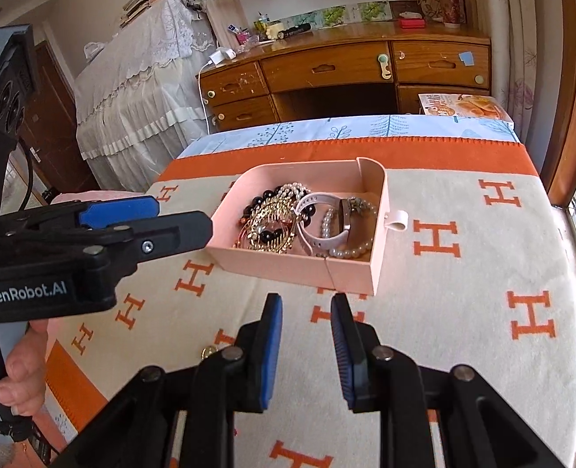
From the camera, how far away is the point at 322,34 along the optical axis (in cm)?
89.2

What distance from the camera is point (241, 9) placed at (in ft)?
3.657

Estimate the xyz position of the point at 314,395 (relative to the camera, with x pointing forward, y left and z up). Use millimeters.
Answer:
(180, -18, -123)

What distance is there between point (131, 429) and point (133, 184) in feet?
6.502

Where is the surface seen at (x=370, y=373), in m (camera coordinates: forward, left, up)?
(0.073, -0.025, -0.043)

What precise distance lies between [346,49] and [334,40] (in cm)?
5.4

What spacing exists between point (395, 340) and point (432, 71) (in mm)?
859

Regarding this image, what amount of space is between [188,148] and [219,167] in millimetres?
189

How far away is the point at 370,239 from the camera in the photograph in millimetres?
251

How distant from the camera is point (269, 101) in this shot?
3.348 feet

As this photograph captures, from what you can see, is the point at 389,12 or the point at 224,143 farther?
the point at 389,12

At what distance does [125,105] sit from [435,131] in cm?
154.5

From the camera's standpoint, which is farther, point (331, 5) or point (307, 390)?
point (331, 5)

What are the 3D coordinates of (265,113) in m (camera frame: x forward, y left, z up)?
(1.077, 0.100, 0.515)

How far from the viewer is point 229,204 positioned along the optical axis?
0.309m

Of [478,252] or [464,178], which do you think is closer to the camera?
[478,252]

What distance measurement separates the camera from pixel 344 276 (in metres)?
0.210

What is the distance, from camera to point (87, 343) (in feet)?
0.941

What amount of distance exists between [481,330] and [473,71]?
2.776 ft

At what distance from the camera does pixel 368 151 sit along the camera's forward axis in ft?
1.160

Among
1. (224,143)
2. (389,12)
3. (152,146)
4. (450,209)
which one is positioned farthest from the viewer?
(152,146)

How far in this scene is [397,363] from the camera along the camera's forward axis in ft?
0.235

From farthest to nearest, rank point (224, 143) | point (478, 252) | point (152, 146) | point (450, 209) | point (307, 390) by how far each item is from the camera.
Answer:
1. point (152, 146)
2. point (224, 143)
3. point (450, 209)
4. point (478, 252)
5. point (307, 390)
